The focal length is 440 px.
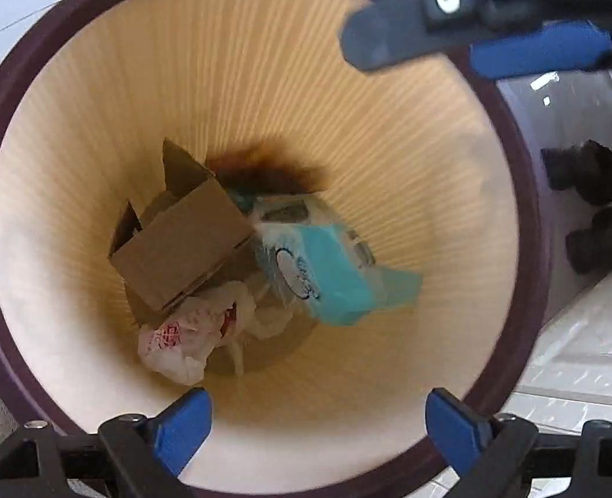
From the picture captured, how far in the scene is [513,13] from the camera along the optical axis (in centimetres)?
6.9

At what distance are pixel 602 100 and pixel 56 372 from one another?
1.37 m

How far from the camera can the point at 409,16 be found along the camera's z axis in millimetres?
91

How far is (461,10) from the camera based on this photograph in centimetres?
7.8

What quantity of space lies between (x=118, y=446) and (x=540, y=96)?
111.4cm

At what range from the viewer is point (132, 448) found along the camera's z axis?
0.260ft

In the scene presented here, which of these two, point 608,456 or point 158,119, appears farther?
point 158,119

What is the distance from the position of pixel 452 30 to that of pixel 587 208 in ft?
3.40

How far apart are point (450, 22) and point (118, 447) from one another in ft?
0.38

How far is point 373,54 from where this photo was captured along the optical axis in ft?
0.34

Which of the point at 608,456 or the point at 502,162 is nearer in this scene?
the point at 608,456

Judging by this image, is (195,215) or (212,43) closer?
(212,43)

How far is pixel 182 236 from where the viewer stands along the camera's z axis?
270 millimetres

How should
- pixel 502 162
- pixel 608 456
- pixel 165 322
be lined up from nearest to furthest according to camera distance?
pixel 608 456
pixel 502 162
pixel 165 322

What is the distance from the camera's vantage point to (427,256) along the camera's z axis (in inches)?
9.19

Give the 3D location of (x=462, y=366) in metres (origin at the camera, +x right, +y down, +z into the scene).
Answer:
(0.070, 0.051, 0.179)

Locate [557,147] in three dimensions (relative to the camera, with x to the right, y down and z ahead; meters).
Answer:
(0.593, -0.258, 0.892)

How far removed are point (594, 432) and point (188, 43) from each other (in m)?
0.24

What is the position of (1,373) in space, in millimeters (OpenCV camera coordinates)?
(-101, 38, 113)

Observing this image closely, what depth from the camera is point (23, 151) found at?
5.97 inches

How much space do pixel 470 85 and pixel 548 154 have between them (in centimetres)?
81.5

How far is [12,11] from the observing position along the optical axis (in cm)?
62.5

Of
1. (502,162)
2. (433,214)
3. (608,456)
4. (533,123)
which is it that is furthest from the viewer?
(533,123)
